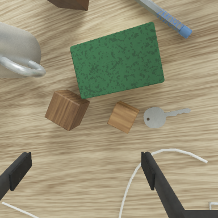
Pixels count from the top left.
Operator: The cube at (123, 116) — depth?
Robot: 23.9 centimeters
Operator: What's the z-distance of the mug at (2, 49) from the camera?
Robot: 21.6 centimeters
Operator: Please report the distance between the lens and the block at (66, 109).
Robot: 24.6 centimeters
